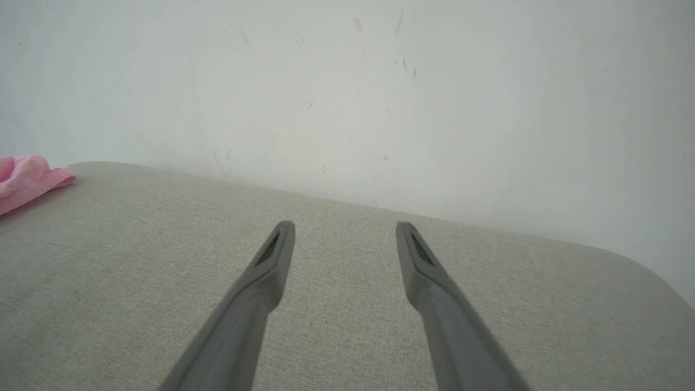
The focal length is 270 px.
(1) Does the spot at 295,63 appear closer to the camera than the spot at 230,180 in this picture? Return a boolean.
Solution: True
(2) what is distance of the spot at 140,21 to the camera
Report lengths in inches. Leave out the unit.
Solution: 19.3
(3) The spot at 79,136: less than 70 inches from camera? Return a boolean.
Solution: True
